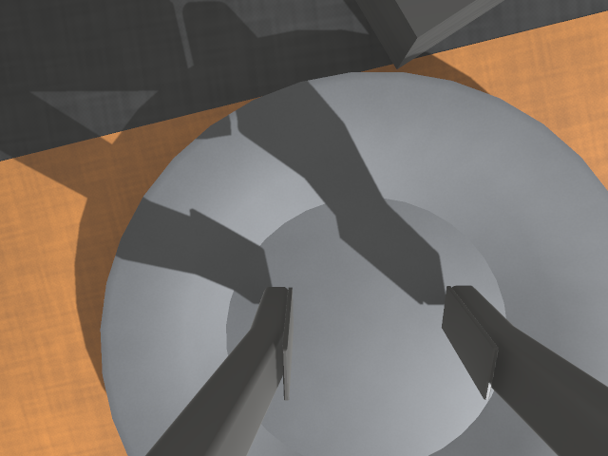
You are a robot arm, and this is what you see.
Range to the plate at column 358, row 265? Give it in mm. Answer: 155 millimetres
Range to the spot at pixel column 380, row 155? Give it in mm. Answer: 145 millimetres
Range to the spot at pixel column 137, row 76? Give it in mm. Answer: 156 millimetres
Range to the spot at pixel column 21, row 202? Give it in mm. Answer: 161 millimetres
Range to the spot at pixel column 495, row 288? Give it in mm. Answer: 155 millimetres
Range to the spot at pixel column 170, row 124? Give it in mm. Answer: 157 millimetres
